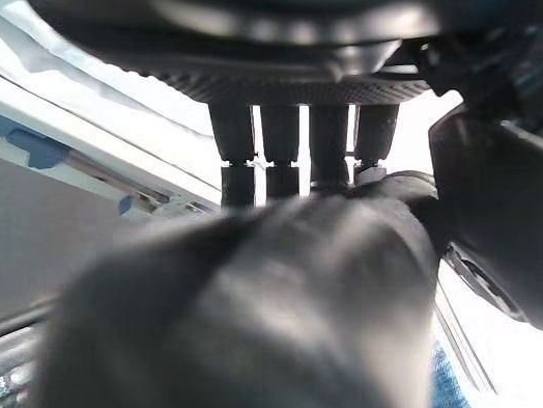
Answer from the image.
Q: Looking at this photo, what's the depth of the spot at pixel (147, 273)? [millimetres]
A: ~66mm
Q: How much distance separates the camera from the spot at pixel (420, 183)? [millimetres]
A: ~96mm
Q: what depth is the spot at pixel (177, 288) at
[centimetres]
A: ~6.4cm
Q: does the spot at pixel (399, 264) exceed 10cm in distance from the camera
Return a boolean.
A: false
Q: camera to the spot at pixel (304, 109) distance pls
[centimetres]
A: ~11.5cm
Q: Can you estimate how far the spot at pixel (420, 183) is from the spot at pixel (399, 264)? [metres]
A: ~0.039m
